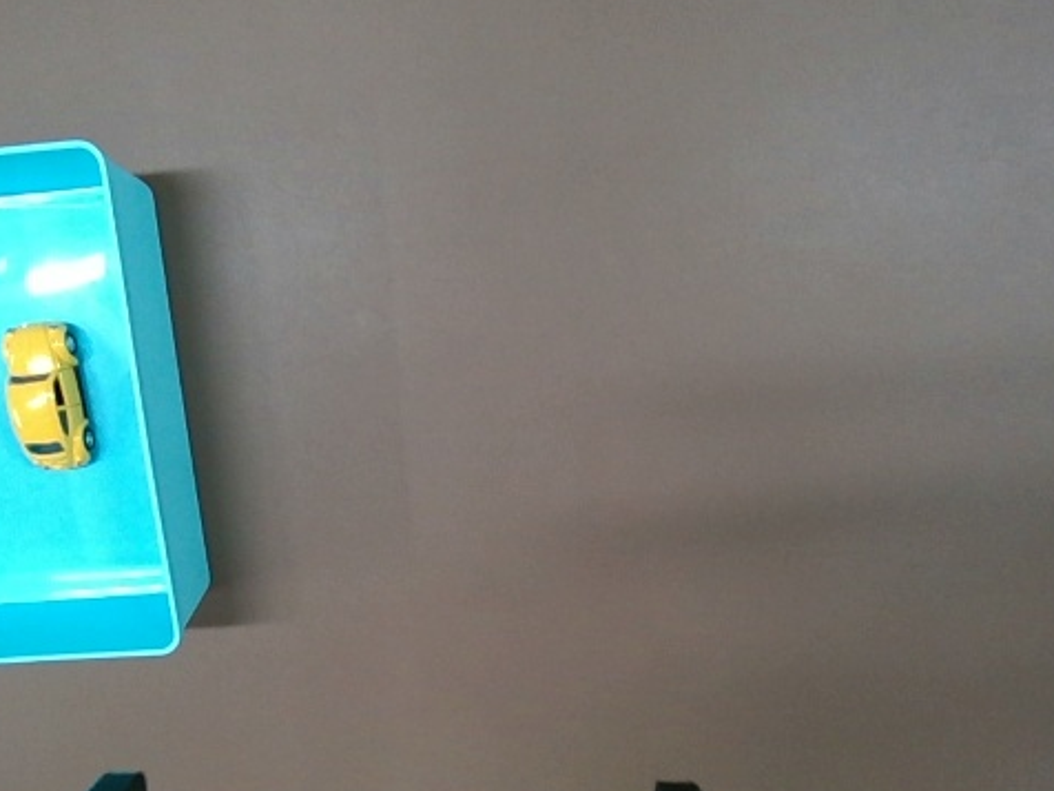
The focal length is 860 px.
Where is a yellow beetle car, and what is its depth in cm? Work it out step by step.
Pixel: (54, 430)
Opposite edges: (32, 324), (60, 467)
Span in the image = sqrt((60 - 32)**2 + (467 - 324)**2) = 146 px
Physical span ~ 10.2 cm
Depth = focal length * physical span / span in the image = 860 * 10.2 / 146 = 60.1 cm
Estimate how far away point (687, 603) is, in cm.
65.6
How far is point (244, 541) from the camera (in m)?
0.652
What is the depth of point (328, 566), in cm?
65.5
